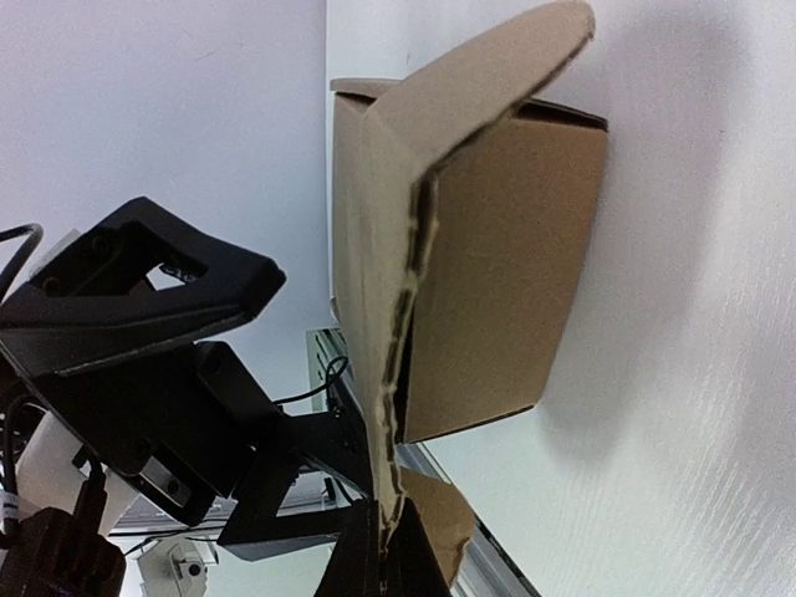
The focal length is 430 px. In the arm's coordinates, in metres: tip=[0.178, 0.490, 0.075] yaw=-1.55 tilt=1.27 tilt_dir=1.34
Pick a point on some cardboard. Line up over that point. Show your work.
Cardboard: at (465, 185)
Going straight down, the gripper lands at: (622, 443)
Offset right in the image ~ -0.011 m
Offset up in the image ~ 0.075 m
Image right, in the arm's axes = (cos(yaw), sin(yaw)) = (cos(-1.55), sin(-1.55)) = (0.021, -1.000)
Image up, in the arm's axes = (-sin(yaw), cos(yaw)) = (1.000, 0.021)
Move = offset right * image right + offset up * image up = -0.011 * (0.021, -1.000) + 0.075 * (1.000, 0.021) = (0.075, 0.013) m
New position = tip + move = (0.178, 0.490) + (0.075, 0.013) = (0.253, 0.503) m
Distance to move = sqrt(0.075**2 + 0.013**2) = 0.076 m
Lined up before the move (within 0.02 m)? 0.076 >= 0.02, so no
